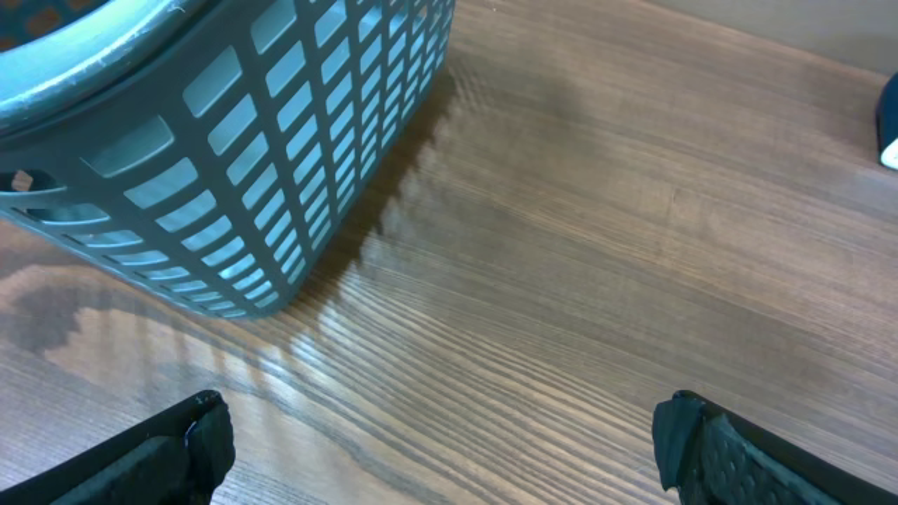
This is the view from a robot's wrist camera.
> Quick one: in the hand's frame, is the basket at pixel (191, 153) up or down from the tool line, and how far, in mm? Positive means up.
+32
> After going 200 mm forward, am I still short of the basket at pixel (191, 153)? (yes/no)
No
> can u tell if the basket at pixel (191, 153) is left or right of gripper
left
